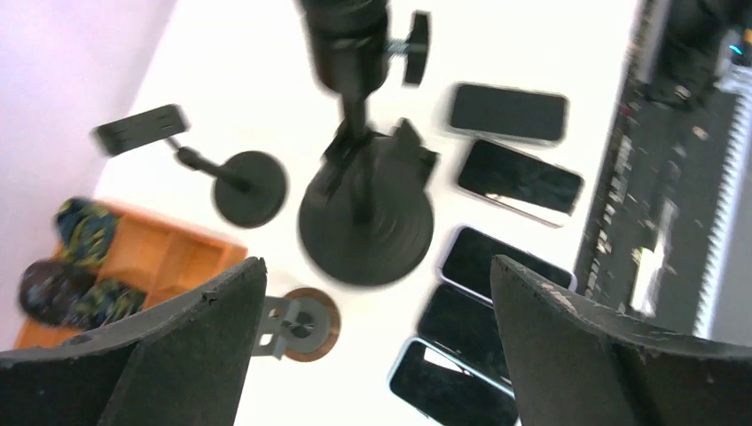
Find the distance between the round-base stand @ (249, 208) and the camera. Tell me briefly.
I'd estimate 53 centimetres.
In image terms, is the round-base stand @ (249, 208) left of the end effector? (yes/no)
yes
